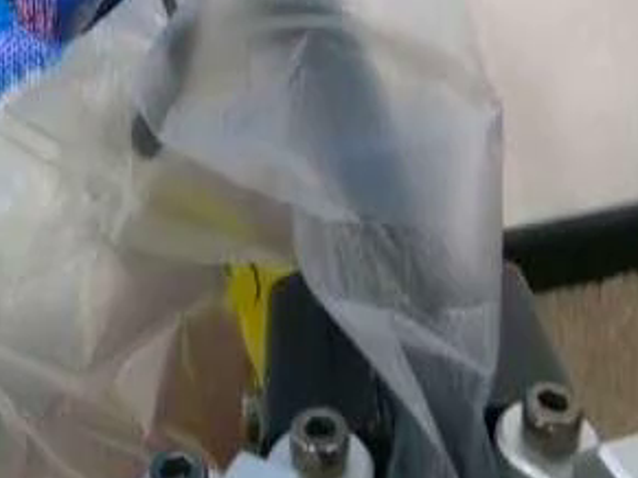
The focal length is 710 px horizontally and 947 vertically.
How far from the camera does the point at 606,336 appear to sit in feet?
1.672

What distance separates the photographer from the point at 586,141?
0.479 metres

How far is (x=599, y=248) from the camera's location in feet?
1.706

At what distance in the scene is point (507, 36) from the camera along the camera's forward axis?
44.3 cm

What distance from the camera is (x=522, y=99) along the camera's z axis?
46.6cm

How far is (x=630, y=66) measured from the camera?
1.470ft

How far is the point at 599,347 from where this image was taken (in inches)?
19.94
